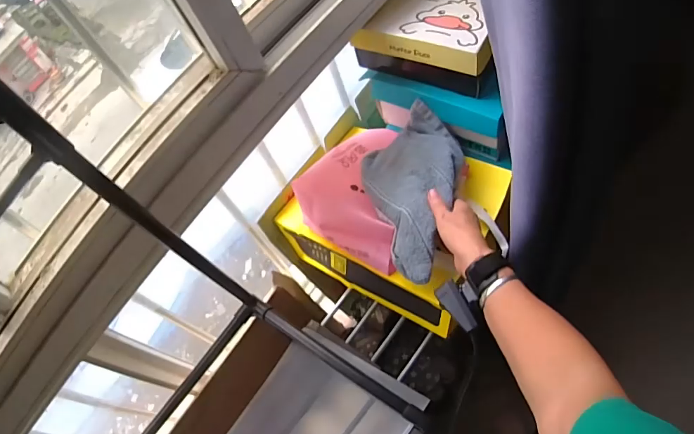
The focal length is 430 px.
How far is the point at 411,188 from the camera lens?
23.88 inches

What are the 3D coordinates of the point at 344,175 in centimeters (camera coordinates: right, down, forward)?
(-0.3, -6.7, 70.5)

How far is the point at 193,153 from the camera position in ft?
1.64

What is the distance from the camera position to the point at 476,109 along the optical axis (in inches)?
25.57

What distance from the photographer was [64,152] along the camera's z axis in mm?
242

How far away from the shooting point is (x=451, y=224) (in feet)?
1.74

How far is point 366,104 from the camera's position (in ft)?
2.91

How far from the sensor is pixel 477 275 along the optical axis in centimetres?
47.1

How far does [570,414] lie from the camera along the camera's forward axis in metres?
0.31

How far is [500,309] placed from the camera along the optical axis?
436mm

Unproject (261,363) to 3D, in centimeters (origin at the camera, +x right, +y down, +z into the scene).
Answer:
(-13.3, 23.6, 65.9)

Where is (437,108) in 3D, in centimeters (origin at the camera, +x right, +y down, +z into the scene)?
(15.3, -17.6, 69.1)

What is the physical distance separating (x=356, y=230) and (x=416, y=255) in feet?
0.38

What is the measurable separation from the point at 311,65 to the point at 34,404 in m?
0.61
